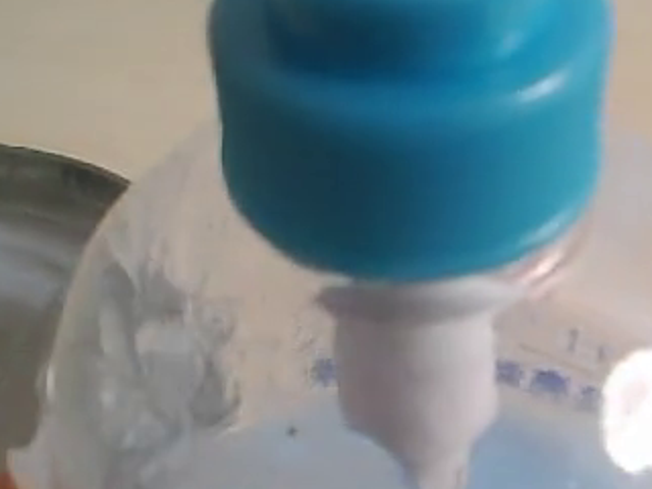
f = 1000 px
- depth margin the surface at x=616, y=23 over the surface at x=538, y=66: 39.1 cm
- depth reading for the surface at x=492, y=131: 7.6 cm
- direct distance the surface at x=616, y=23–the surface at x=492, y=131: 42.2 cm
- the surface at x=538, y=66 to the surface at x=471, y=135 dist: 0.8 cm
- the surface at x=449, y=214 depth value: 8.0 cm
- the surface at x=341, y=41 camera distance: 7.7 cm
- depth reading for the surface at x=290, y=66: 7.9 cm
